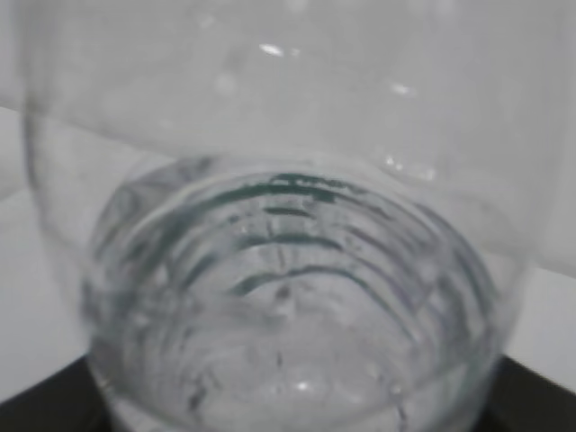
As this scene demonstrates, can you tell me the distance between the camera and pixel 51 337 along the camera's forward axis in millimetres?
282

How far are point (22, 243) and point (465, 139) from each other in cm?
37.7

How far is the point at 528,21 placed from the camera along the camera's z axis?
341 millimetres

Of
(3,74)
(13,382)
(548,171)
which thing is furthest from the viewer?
(3,74)

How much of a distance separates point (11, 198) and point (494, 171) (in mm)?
431

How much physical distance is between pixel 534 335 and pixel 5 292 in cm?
38.1

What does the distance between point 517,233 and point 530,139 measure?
0.288 ft

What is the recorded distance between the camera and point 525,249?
1.351 feet

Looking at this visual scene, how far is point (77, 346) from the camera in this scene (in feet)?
0.915

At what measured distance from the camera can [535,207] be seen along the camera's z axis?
40.0 cm

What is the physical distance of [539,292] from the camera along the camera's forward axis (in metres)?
0.375

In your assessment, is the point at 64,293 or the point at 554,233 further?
the point at 554,233

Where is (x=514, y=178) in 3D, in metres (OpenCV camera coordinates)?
(0.199, -0.019, 0.394)

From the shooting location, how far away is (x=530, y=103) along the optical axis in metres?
0.366

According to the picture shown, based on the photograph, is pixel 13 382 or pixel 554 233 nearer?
pixel 13 382

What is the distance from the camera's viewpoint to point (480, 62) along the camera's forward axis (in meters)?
0.364

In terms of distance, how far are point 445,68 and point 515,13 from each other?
62mm

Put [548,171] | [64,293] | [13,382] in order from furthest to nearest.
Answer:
[548,171]
[64,293]
[13,382]

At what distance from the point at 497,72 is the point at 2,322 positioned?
406mm

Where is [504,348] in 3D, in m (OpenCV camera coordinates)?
(0.150, 0.104, 0.311)

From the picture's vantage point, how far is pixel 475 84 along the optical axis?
371mm

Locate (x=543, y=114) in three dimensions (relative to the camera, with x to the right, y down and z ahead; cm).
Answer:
(20.8, -7.0, 36.6)
